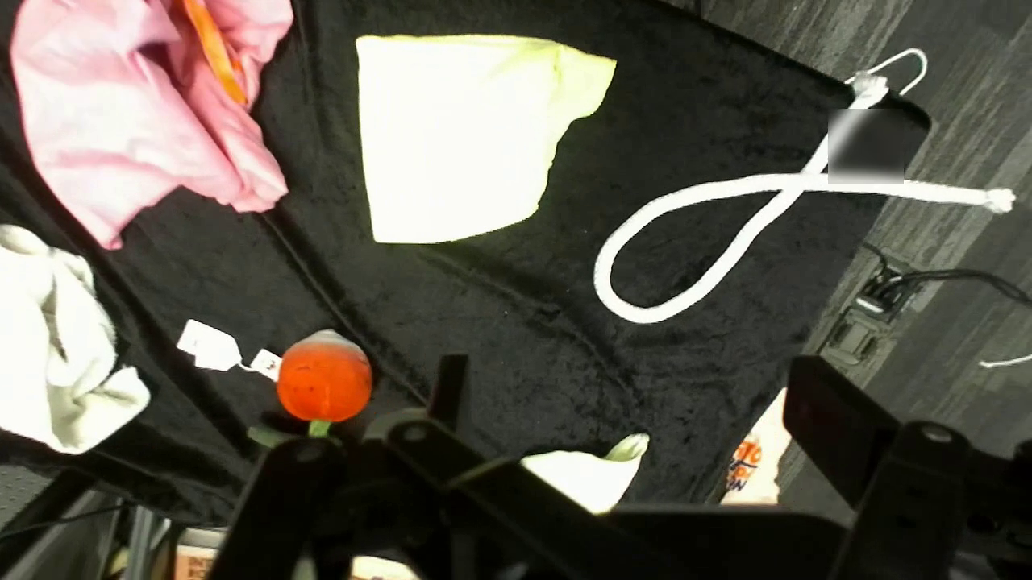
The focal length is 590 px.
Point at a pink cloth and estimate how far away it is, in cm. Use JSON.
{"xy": [138, 127], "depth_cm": 41.7}
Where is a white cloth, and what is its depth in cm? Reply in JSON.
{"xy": [66, 403], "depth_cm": 49.6}
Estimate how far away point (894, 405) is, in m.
1.575
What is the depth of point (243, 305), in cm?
53.1
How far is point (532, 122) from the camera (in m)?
0.456
